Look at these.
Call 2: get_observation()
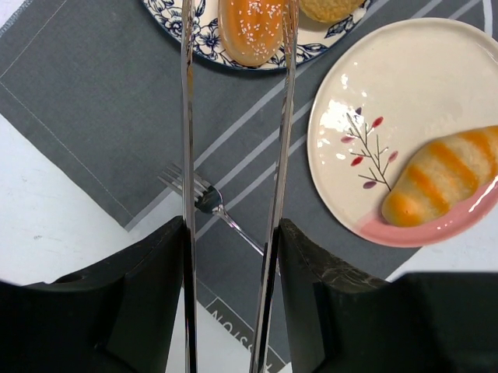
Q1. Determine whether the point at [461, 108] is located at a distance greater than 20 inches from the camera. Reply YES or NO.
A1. NO

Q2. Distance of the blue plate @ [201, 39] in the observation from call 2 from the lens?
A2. ~10.1 inches

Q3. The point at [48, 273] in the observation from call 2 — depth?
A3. ~11.8 inches

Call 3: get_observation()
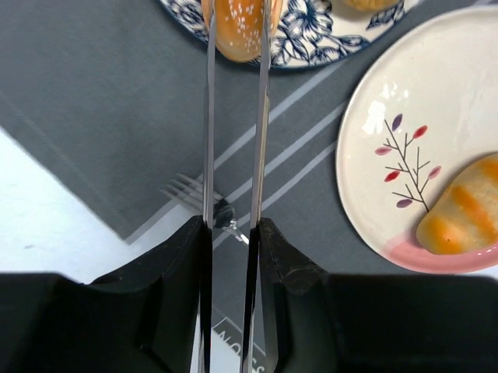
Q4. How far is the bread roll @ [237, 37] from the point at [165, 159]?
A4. ~4.3 inches

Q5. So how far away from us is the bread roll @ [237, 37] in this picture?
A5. ~7.1 inches

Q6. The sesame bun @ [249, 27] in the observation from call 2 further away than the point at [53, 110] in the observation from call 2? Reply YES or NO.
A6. NO

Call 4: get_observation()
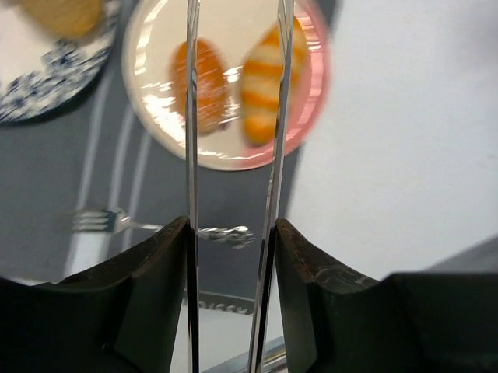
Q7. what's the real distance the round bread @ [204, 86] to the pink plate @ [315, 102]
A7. ~4.8 inches

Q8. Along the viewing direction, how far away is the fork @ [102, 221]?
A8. ~12.4 inches

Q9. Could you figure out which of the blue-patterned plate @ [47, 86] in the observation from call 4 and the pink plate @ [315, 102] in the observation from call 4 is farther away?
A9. The pink plate

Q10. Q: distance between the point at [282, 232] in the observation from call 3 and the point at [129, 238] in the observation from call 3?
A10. ~5.1 inches

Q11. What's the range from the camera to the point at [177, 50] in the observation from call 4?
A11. ~12.0 inches

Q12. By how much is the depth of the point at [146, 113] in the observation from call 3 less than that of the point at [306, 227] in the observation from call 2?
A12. 2.6 inches

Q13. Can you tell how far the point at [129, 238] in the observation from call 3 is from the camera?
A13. ~10.2 inches

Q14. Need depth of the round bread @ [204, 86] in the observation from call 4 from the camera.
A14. ~12.0 inches

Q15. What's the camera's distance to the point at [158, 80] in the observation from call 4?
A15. ~12.0 inches

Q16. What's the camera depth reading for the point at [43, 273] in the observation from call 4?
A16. ~12.3 inches

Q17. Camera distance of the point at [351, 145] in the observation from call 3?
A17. ~9.4 inches

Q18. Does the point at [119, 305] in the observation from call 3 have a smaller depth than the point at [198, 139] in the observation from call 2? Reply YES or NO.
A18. YES

